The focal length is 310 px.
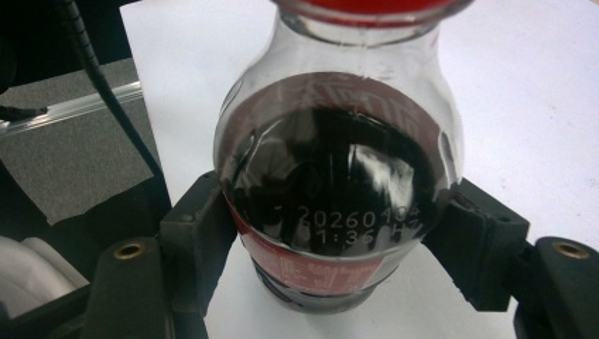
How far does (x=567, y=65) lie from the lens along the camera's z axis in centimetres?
28.1

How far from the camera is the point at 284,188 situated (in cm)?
6.9

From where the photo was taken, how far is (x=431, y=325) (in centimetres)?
16.4

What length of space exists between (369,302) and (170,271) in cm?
13.3

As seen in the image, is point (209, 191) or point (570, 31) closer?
point (209, 191)

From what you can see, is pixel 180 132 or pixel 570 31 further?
pixel 570 31

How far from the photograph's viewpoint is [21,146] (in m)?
0.914

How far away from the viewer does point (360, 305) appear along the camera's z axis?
0.171 m

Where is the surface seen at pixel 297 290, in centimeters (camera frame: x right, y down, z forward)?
(0.0, 3.7, 9.2)

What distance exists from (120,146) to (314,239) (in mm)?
997

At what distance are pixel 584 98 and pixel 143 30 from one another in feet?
1.394

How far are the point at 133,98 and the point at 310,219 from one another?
1.123 metres

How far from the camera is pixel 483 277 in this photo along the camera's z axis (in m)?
0.076

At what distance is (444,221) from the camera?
8.8cm

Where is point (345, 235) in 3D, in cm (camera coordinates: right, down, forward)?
(1.0, 1.5, 6.9)

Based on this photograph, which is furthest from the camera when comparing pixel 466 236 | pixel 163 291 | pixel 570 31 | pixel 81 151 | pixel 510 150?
pixel 81 151

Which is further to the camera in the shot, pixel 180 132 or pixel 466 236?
pixel 180 132

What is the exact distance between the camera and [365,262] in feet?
0.243

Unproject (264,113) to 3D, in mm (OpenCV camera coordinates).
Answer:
(-8, -13, 70)

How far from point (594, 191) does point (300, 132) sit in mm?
245

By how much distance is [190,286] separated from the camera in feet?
0.236

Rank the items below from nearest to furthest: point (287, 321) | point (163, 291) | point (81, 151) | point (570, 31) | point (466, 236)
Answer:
point (163, 291)
point (466, 236)
point (287, 321)
point (570, 31)
point (81, 151)

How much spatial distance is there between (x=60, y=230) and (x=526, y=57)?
1.552 ft
